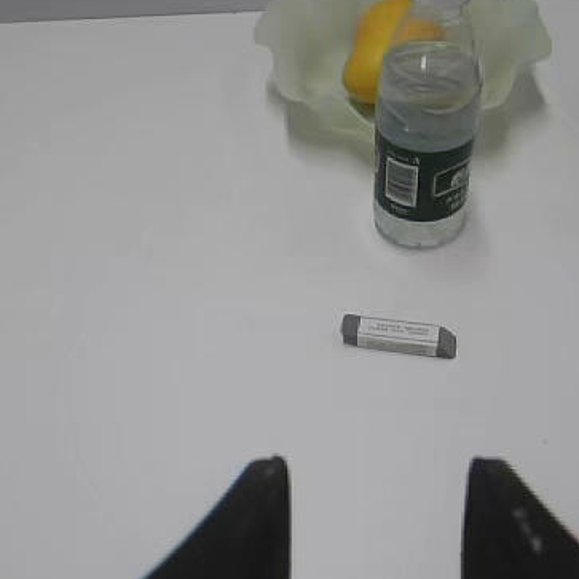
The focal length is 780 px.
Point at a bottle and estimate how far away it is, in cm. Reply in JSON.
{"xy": [429, 82], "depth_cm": 41.1}
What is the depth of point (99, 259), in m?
0.487
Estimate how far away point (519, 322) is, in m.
0.452
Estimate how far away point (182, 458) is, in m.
0.394
